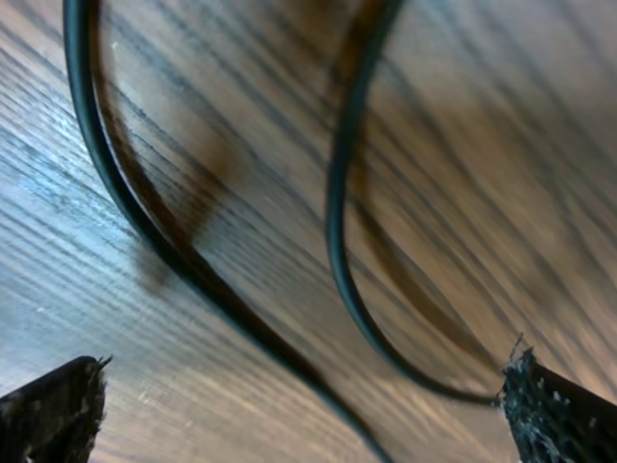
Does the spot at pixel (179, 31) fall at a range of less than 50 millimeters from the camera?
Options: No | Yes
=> No
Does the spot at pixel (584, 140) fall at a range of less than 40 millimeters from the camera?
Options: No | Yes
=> No
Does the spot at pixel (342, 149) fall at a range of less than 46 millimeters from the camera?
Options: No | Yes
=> No
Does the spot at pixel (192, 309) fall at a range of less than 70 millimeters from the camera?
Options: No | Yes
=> No
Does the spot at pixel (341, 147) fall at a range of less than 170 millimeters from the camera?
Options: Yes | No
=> Yes
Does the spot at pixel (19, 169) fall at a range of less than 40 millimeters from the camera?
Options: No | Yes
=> No
